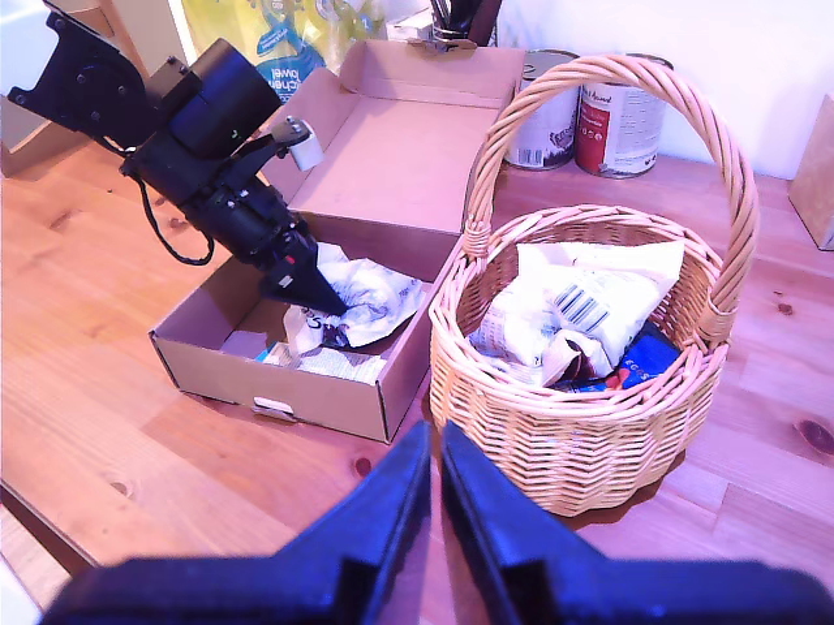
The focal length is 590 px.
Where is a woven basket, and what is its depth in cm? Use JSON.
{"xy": [577, 449], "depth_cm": 33.3}
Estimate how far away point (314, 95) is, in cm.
62.9
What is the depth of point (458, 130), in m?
0.635
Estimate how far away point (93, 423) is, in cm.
48.3
